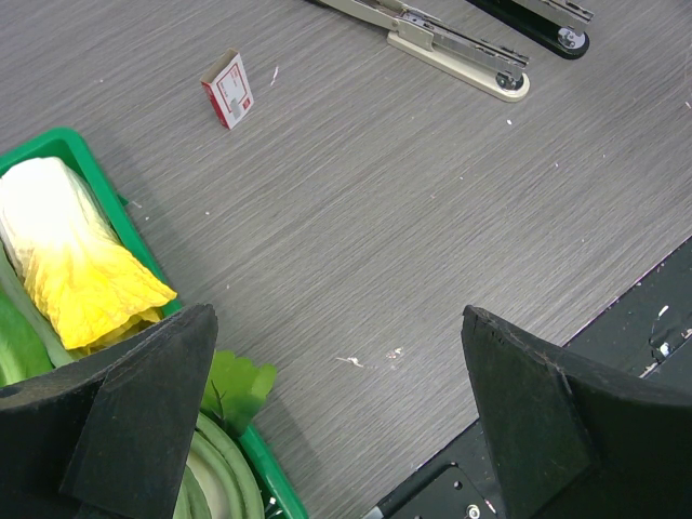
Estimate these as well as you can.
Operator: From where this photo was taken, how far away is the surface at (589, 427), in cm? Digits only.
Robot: 7.3
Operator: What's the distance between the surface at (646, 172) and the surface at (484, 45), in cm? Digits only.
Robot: 20.0
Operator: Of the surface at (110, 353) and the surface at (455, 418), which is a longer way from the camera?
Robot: surface at (455, 418)
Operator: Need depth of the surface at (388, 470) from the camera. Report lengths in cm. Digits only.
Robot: 34.0
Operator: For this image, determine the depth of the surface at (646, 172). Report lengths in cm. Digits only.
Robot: 41.0
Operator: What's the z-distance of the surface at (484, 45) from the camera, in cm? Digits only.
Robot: 41.0
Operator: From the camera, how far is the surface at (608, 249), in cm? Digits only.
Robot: 39.0
